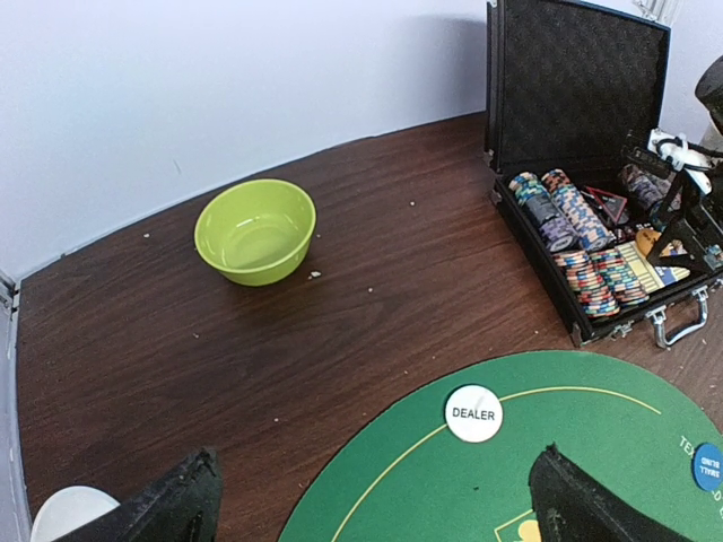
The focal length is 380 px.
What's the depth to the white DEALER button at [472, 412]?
Approx. 11.2 inches.
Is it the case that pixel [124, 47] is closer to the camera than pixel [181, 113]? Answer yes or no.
Yes.
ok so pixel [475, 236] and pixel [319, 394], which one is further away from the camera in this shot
Pixel [475, 236].
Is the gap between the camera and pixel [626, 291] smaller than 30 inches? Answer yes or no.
Yes.
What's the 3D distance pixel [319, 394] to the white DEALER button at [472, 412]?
Approx. 4.9 inches.
